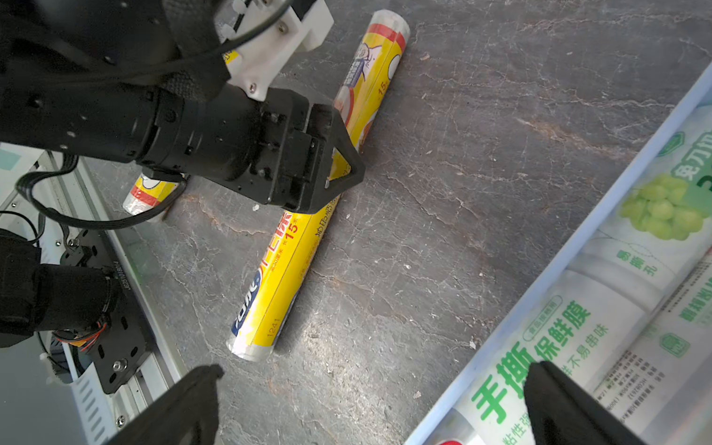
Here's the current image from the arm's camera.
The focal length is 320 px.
[request] quick q: pixel (251, 348) under 40 centimeters from the cam? Return a boolean.
[reply] true
[request] Depth of pixel (509, 81) from the viewer? Round it. Tell me briefly.
[reply] About 26 centimeters from the camera.
[request] camera to pixel (303, 26) distance pls
Round it. Tell me briefly.
[reply] About 21 centimeters from the camera.
[request] What's the camera's distance to pixel (659, 298)? Round it. Tell me briefly.
[reply] Somewhere near 17 centimeters.
[request] the depth at pixel (413, 199)? Round it. Answer in a sentence.
[reply] The camera is 27 centimeters from pixel (413, 199).
[request] Depth of pixel (643, 60) from the viewer? Round it. Tell me briefly.
[reply] 23 centimeters, roughly.
